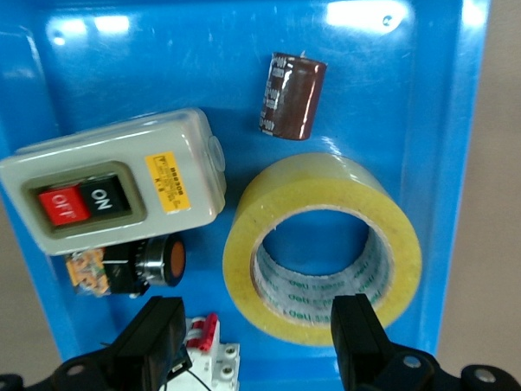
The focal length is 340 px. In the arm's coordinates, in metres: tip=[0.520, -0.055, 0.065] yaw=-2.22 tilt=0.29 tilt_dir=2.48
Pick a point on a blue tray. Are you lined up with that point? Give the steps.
Blue tray: pixel (100, 49)
Where the gripper would land: (262, 273)
Offset right in the image ~ -0.087 m
Offset up in the image ~ 0.123 m
Image right, in the arm's axes = (cos(yaw), sin(yaw)) = (cos(-2.22), sin(-2.22)) = (-0.605, -0.797)
Image up, in the arm's axes = (-sin(yaw), cos(yaw)) = (0.797, -0.605)
Move = offset right * image right + offset up * image up = -0.087 * (-0.605, -0.797) + 0.123 * (0.797, -0.605) = (0.151, -0.005) m
New position = tip + move = (0.520, -0.055) + (0.151, -0.005) = (0.671, -0.060) m
Distance to move = sqrt(0.151**2 + (-0.005)**2) = 0.151 m
Lined up (within 0.02 m)? 0.151 >= 0.02, so no
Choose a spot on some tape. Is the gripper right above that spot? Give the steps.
Tape: pixel (286, 302)
Where the gripper would land: (262, 273)
Offset right in the image ~ 0.014 m
Offset up in the image ~ -0.025 m
Image right, in the arm's axes = (cos(yaw), sin(yaw)) = (cos(-2.22), sin(-2.22)) = (-0.605, -0.797)
Image up, in the arm's axes = (-sin(yaw), cos(yaw)) = (0.797, -0.605)
Move = offset right * image right + offset up * image up = 0.014 * (-0.605, -0.797) + (-0.025) * (0.797, -0.605) = (-0.028, 0.004) m
New position = tip + move = (0.520, -0.055) + (-0.028, 0.004) = (0.492, -0.051) m
Distance to move = sqrt((-0.028)**2 + 0.004**2) = 0.028 m
Lined up (within 0.02 m)? 0.028 >= 0.02, so no
